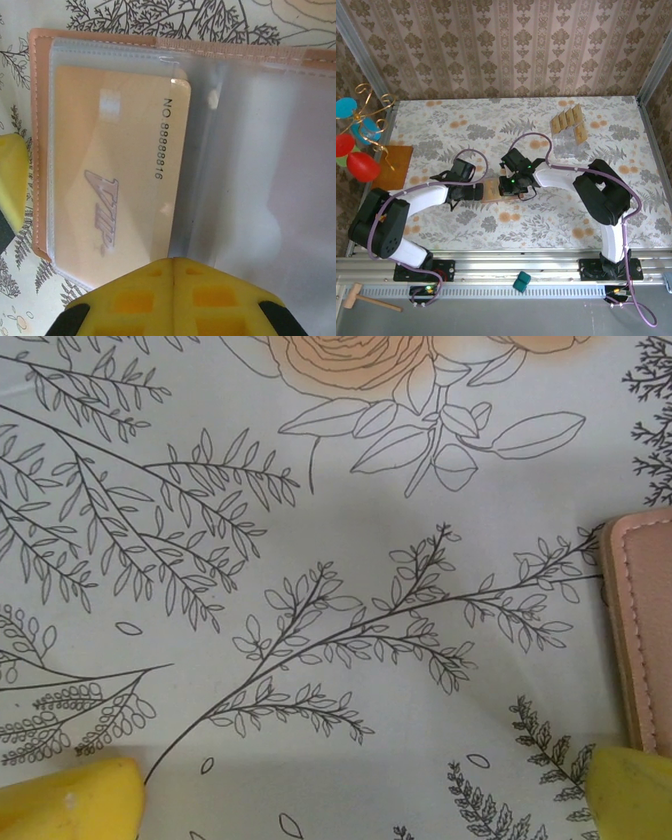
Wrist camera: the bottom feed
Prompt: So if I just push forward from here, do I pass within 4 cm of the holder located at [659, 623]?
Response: Nope.

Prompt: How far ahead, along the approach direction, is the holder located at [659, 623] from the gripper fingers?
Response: 0.011 m.

